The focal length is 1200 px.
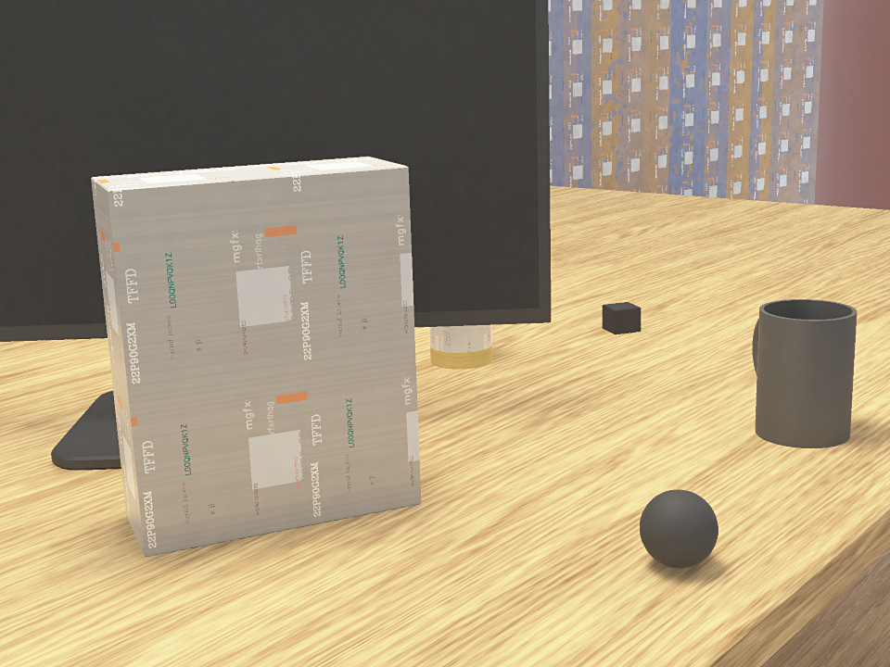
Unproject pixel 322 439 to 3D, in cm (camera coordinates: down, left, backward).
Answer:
(6.4, 7.4, -72.2)

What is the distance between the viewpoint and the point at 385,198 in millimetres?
705

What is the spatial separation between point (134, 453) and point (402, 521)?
16.7 cm

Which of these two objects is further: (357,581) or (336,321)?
(336,321)

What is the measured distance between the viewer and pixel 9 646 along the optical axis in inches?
23.56

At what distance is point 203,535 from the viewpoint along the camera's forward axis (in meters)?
0.706

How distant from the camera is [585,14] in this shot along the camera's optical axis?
15.931 feet

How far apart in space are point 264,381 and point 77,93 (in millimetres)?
295

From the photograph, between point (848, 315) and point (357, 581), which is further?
point (848, 315)

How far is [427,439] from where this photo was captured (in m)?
0.879

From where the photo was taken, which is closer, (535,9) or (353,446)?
(353,446)

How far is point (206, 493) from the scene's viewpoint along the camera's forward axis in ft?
2.299

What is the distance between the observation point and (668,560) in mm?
647

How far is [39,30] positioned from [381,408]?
0.372m

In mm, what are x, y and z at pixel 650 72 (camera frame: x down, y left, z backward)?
(-1120, -881, -5138)

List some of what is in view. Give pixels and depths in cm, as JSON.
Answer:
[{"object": "ball", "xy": [679, 528], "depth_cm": 63.9}, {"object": "box", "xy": [260, 346], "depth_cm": 69.4}]

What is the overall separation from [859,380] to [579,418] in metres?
0.251

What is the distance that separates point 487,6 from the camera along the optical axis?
0.842 m
